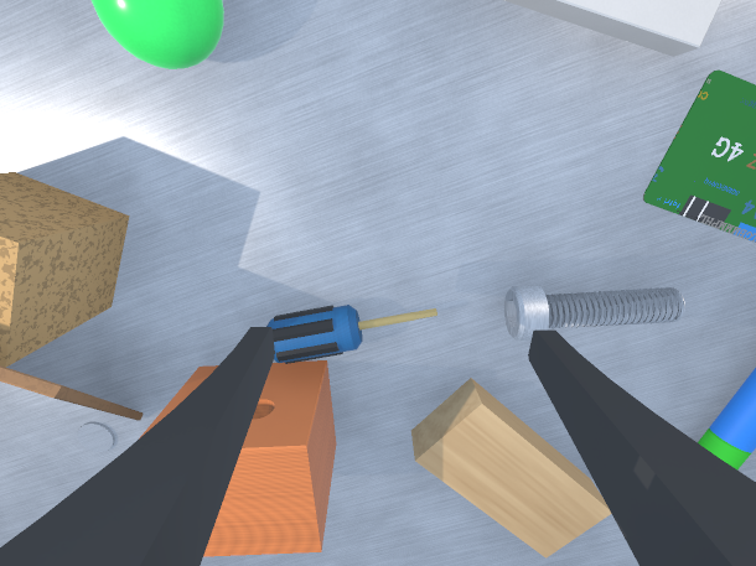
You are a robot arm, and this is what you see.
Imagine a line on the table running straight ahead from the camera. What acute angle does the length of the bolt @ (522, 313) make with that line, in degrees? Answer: 88
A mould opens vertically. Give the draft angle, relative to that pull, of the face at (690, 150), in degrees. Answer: 90
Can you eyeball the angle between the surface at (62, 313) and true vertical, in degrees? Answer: 0
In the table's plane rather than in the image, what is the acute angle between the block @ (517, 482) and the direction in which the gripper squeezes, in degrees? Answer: 41
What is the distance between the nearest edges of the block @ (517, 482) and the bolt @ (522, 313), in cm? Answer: 3.2
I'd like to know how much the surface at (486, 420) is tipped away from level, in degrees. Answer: 0
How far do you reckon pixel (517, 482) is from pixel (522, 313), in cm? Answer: 9.2
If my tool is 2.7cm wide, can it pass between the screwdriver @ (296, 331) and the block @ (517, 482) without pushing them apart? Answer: Yes
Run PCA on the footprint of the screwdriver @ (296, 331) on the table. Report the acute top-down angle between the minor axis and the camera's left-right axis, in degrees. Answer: 80
